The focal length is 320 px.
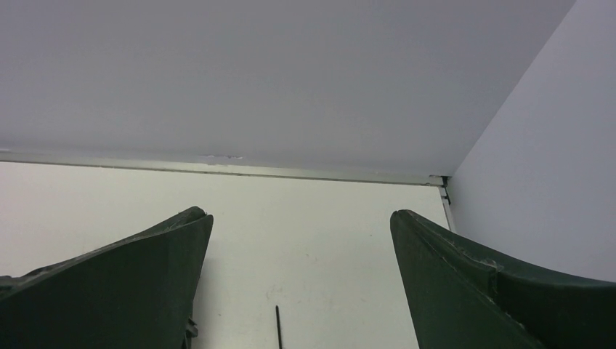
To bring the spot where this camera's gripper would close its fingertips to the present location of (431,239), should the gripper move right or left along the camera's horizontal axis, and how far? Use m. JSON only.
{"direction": "right", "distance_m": 0.045}

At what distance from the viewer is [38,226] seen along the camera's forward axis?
22.30 inches

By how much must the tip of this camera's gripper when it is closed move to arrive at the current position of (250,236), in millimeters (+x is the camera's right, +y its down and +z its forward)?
(-98, 96, 429)

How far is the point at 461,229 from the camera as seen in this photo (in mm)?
636

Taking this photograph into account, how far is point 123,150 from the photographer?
65.9cm

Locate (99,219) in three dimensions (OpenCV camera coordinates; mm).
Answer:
(-384, 85, 581)

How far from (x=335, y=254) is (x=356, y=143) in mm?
218

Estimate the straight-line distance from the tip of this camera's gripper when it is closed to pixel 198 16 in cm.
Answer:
38.6

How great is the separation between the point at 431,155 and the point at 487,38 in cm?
25.9

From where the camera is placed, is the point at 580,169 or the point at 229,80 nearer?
the point at 580,169

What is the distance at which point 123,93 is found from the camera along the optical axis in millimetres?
535

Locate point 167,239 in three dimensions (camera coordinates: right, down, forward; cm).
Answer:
(-4.6, 2.2, 10.4)

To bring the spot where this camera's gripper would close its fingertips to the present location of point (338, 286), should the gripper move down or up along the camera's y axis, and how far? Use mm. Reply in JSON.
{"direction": "down", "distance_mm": 172}

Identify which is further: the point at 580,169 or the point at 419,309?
the point at 580,169

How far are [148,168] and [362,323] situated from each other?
1.691 feet

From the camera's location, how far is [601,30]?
0.360 metres

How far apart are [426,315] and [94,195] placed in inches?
26.74

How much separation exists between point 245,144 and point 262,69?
186mm

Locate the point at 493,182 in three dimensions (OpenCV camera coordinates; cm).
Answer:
(32.9, 1.5, 54.7)

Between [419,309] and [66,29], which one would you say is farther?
[66,29]

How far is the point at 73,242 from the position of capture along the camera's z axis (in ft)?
1.811

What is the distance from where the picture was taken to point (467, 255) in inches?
3.40

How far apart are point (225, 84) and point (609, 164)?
0.516 m

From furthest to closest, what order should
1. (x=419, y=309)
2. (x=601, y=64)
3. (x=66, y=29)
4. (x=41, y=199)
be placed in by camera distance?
(x=41, y=199), (x=66, y=29), (x=601, y=64), (x=419, y=309)

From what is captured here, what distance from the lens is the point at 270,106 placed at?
55.1cm

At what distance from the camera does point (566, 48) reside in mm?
406

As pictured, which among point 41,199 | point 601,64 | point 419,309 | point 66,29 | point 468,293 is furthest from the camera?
point 41,199
